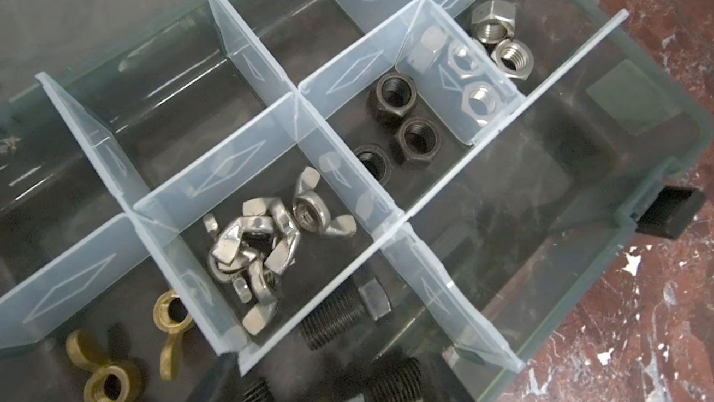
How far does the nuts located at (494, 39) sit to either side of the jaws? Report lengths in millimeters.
97 mm to the right to line up with the nuts located at (494, 39).
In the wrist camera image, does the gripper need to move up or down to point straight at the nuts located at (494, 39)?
I'd say up.
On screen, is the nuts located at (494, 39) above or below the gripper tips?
In the image, the nuts located at (494, 39) is above the gripper tips.
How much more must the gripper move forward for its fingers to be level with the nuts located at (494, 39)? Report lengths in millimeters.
Looks like 165 mm.
